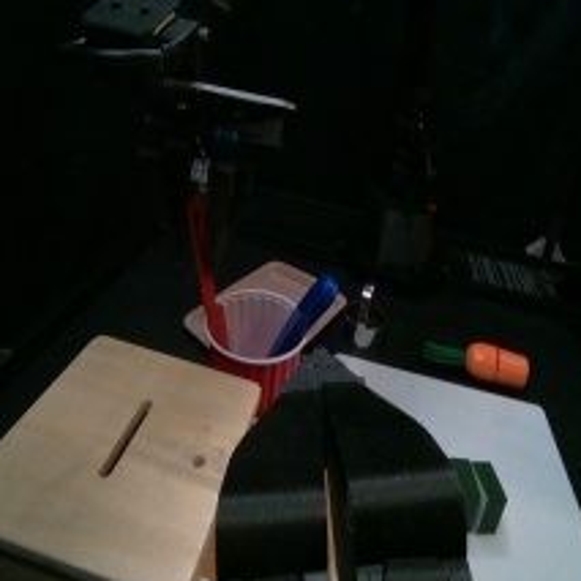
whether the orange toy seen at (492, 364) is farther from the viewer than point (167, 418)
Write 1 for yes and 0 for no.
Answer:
1
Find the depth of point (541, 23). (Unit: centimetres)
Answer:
84.7 cm.
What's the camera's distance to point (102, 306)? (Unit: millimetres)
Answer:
Somewhere near 636 mm.
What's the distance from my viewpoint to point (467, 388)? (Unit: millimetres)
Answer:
Around 552 mm.
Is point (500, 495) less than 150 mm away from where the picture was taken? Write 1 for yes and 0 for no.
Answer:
0
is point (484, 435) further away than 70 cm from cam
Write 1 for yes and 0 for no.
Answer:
0
